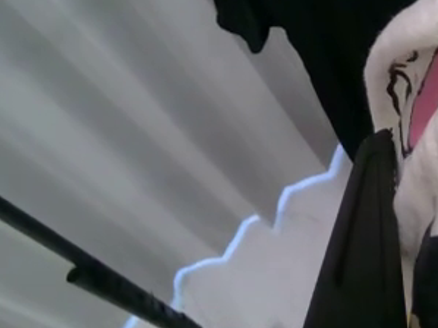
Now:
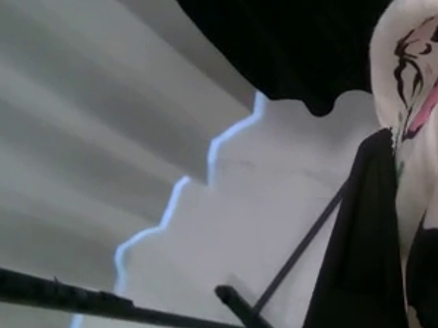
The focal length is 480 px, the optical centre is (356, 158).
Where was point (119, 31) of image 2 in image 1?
[238, 80]
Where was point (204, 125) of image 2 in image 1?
[284, 173]
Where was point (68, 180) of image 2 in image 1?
[158, 200]
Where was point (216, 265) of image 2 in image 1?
[264, 308]
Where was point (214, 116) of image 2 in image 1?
[295, 167]
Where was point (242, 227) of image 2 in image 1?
[298, 278]
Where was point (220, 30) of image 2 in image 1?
[336, 103]
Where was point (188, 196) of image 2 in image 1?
[252, 234]
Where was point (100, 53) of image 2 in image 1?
[217, 96]
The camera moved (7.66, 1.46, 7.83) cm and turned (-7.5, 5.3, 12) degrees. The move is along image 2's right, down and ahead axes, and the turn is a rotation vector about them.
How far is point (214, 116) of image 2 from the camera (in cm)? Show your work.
Same point in image 1: (295, 167)
Lens distortion: small
Without the rotation = (295, 167) rotated by (7.5, -5.3, -12) degrees = (246, 122)
Disparity in x = 246 − 214 = 32 px
Pixels from centre = 246 − 356 = -110 px
Depth = (focal length × move right − pixels from centre × move ahead) / disparity = (480 × 7.66 − (-110) × 7.83) / 32 = (3676.8 − (-861.3)) / 32 = 4538.1 / 32 = 141.8 cm
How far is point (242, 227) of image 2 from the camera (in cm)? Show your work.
Same point in image 1: (298, 278)
Lens distortion: small
Without the rotation = (298, 278) rotated by (7.5, -5.3, -12) degrees = (274, 228)
Disparity in x = 274 − 242 = 32 px
Pixels from centre = 274 − 356 = -82 px
Depth = (focal length × move right − pixels from centre × move ahead) / disparity = (480 × 7.66 − (-82) × 7.83) / 32 = (3676.8 − (-642.06)) / 32 = 4318.86 / 32 = 135.0 cm
